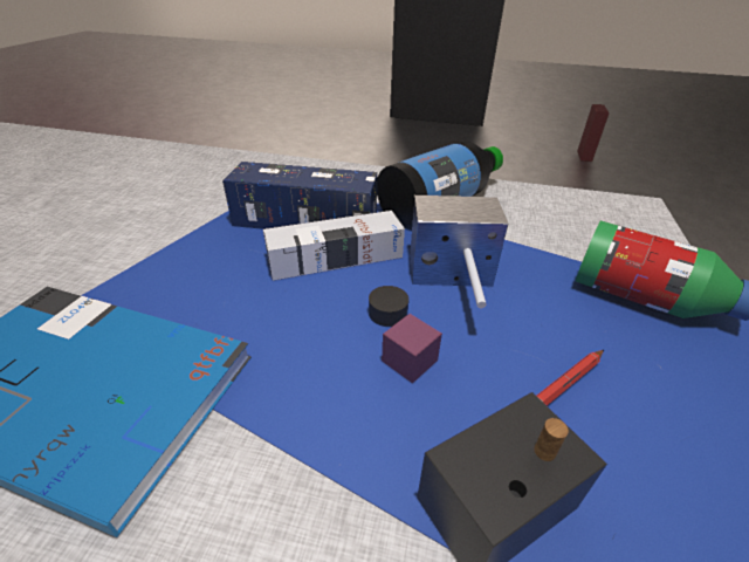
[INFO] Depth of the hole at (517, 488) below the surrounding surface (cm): 1.0
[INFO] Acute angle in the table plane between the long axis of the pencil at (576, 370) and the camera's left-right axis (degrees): 37
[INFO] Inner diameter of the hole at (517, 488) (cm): 0.8
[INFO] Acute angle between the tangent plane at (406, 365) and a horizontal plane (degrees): 90
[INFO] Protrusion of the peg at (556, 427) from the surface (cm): 2.0
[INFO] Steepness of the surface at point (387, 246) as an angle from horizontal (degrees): 90
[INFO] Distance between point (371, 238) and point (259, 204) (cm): 13.0
